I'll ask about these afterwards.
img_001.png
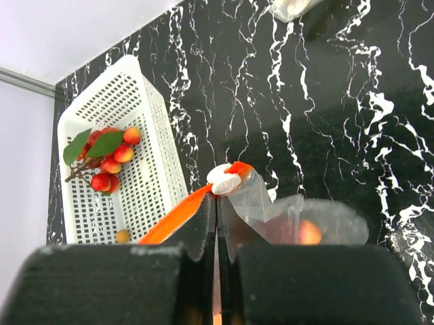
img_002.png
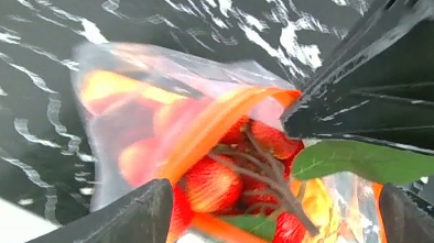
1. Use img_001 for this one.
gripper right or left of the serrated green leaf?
right
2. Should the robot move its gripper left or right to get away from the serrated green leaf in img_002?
left
